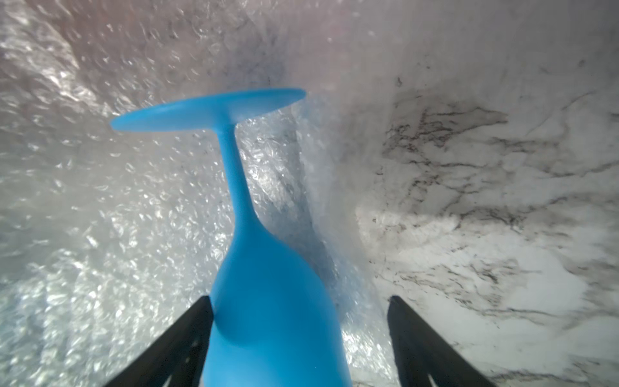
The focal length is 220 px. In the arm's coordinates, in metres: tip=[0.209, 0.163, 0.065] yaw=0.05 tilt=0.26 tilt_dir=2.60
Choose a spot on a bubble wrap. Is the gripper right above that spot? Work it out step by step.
Bubble wrap: pixel (117, 218)
Going straight down, the gripper lands at: (321, 238)
Gap right in the picture ≈ -0.172 m
Gap up in the picture ≈ -0.004 m
Picture right, in the arm's axes = (cos(yaw), sin(yaw)) = (cos(0.05), sin(0.05)) = (0.999, 0.050)
Picture up, in the arm's axes = (-sin(yaw), cos(yaw)) = (-0.050, 0.999)
Move = gap right * picture right + gap up * picture up = -0.172 * (0.999, 0.050) + (-0.004) * (-0.050, 0.999) = (-0.172, -0.013) m
Goal = tip + move = (0.209, 0.163) + (-0.172, -0.013) = (0.037, 0.150) m
Length of the move = sqrt((-0.172)^2 + (-0.013)^2) = 0.172 m
Lined up (within 0.02 m)? 0.172 >= 0.02, so no
